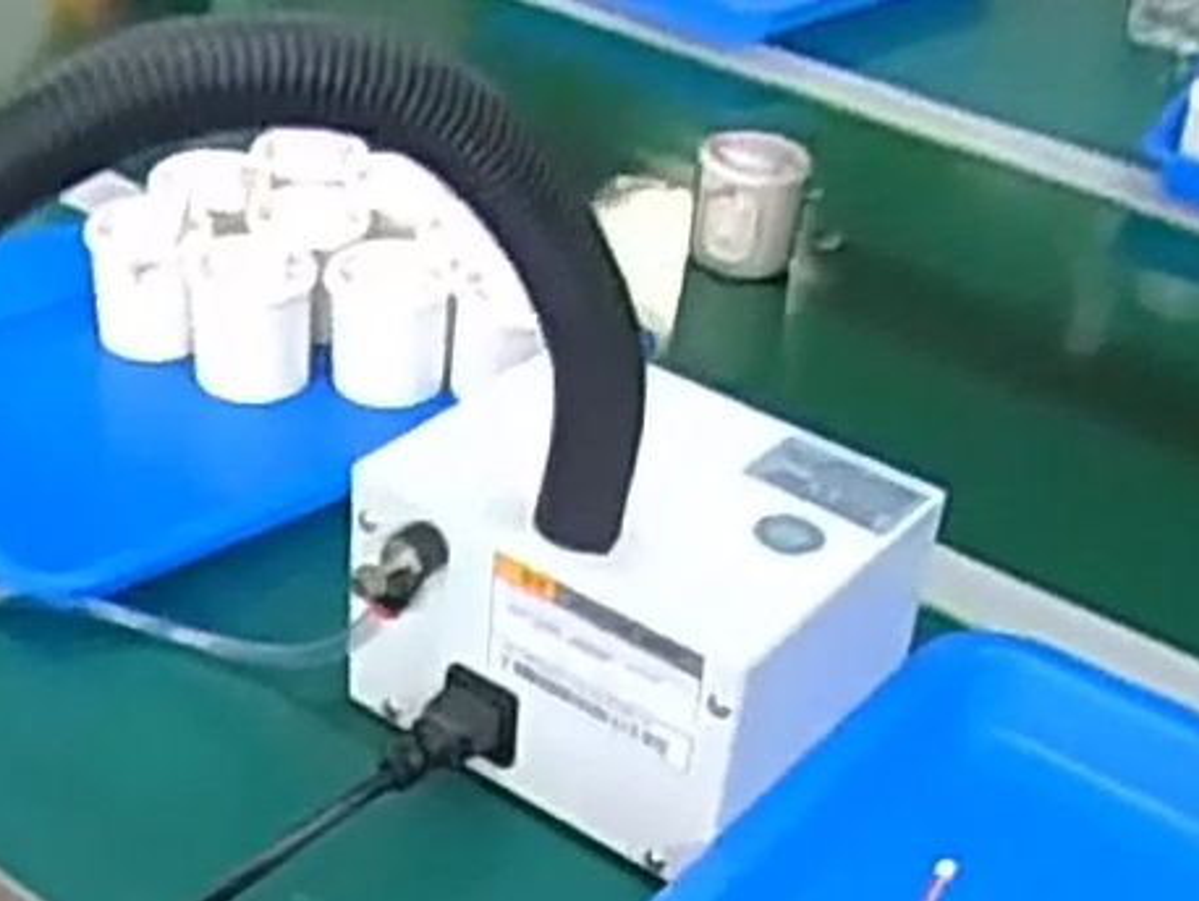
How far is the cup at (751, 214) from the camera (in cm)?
101.1
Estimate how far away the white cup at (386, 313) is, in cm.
86.0
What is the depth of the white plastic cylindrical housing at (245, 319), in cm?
86.9
